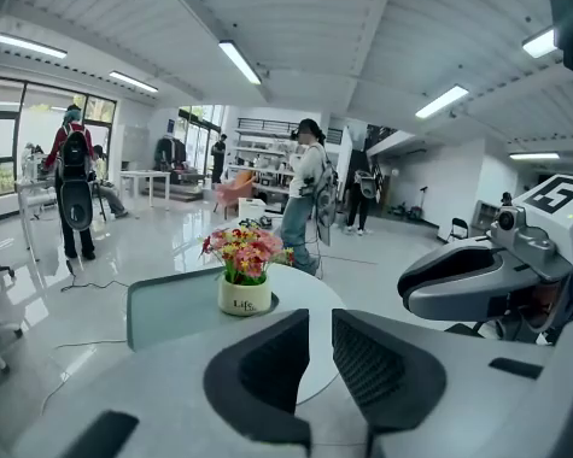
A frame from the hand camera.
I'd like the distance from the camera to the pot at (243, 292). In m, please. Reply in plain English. Depth: 0.4m.
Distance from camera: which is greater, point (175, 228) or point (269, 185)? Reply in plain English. Probably point (269, 185).
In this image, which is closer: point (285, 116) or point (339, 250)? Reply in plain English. Point (339, 250), I think.
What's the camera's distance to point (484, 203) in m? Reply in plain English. I'd say 2.7m.
